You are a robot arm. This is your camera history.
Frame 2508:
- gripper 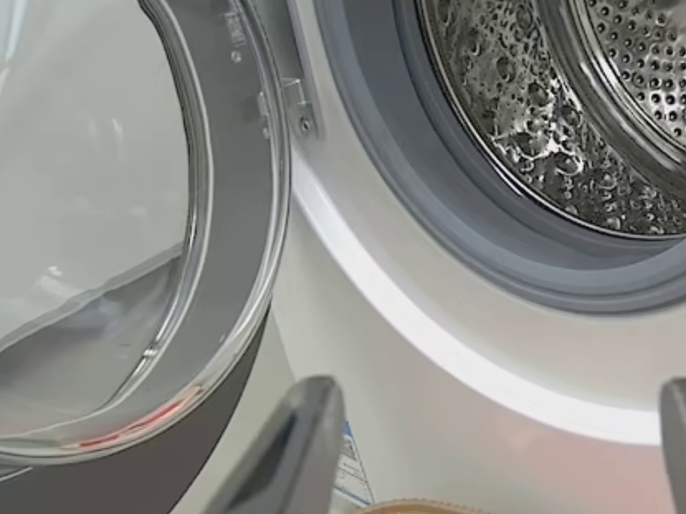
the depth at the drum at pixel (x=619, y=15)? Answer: 713 millimetres
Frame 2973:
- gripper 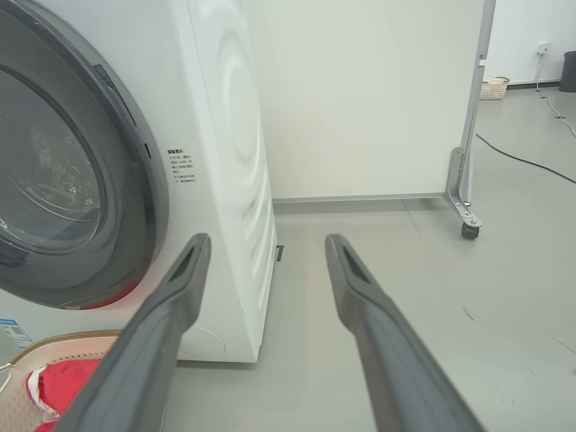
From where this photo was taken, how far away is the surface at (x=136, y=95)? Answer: 337 millimetres
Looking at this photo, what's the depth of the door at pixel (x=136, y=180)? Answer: 341 millimetres
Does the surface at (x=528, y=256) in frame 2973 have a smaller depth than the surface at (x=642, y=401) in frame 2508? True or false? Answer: False
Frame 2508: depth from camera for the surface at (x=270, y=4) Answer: 561 millimetres
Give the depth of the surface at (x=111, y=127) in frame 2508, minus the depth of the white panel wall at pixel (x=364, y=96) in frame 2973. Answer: -435 millimetres
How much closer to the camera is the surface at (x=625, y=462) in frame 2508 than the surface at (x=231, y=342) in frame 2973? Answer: 70 millimetres
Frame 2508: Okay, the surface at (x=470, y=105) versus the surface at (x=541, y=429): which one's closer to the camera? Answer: The surface at (x=541, y=429)
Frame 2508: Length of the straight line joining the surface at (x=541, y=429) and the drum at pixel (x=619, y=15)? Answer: 395 millimetres
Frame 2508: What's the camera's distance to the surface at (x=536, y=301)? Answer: 491 millimetres
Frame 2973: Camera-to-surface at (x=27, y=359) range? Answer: 468 millimetres
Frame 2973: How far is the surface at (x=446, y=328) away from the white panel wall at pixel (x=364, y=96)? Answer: 651 millimetres
